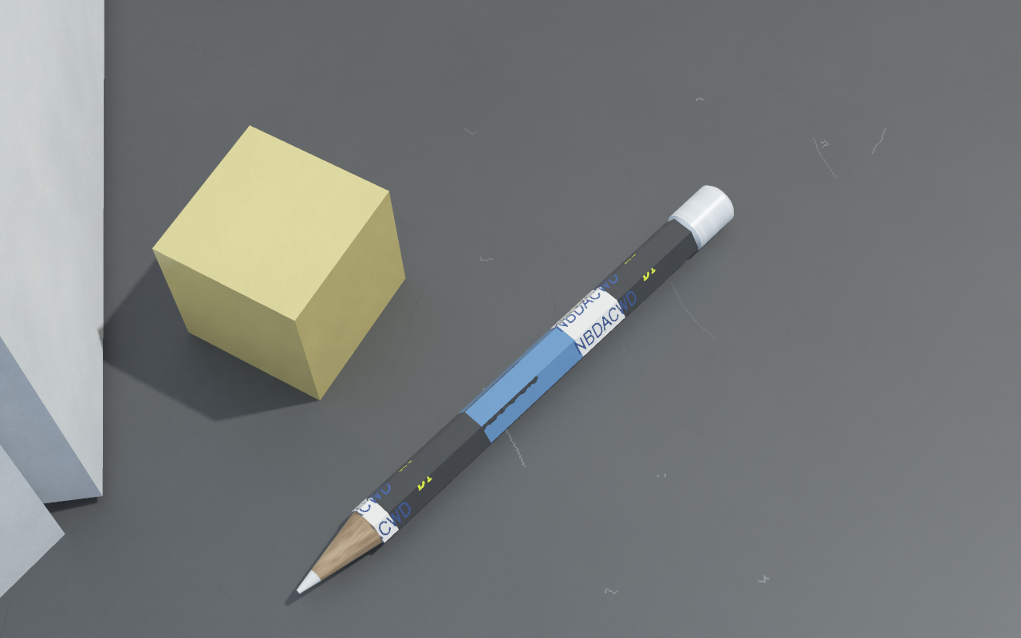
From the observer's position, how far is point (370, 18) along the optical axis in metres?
0.45

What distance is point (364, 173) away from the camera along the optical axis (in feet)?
1.38

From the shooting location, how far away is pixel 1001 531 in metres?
0.37

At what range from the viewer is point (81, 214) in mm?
390

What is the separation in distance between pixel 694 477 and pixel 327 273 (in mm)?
95

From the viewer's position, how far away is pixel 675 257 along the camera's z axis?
1.295ft

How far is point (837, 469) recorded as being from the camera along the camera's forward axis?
1.229ft

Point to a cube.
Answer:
(283, 261)

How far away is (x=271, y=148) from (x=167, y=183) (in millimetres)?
54

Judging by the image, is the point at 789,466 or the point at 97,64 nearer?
the point at 789,466

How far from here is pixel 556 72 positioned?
43.3 centimetres

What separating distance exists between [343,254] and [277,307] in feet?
0.06

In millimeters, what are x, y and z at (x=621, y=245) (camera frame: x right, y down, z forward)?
(27, -18, 406)

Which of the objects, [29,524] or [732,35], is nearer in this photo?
[29,524]

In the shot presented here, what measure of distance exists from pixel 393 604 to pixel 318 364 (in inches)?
2.26

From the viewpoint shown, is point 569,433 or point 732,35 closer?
point 569,433

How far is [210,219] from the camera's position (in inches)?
14.53

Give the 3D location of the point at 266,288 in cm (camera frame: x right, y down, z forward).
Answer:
(-5.3, -0.7, 36.0)
